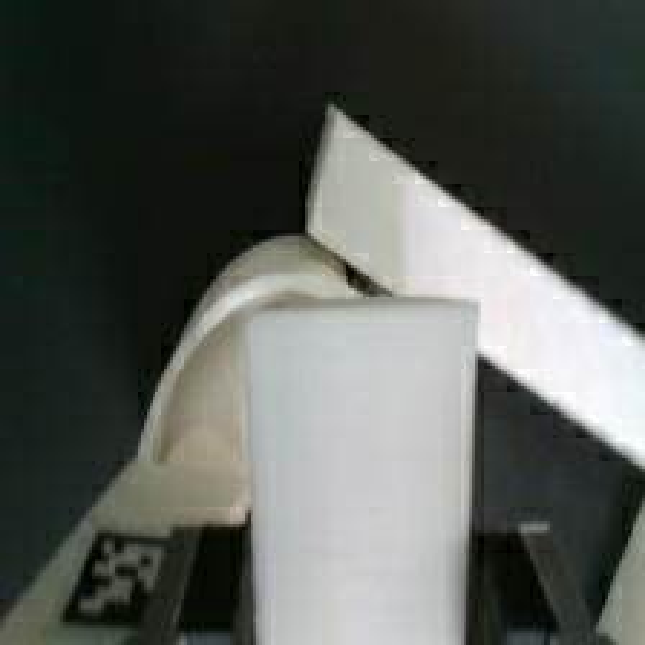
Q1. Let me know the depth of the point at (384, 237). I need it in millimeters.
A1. Approx. 129 mm.

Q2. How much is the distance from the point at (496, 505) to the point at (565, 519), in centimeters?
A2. Approx. 2.9 cm.

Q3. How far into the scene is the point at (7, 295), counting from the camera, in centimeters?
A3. Approx. 15.5 cm.

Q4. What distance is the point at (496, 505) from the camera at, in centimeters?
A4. Approx. 17.9 cm.

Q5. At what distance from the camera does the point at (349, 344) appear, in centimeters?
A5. Approx. 7.5 cm.

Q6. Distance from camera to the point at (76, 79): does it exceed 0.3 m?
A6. No.

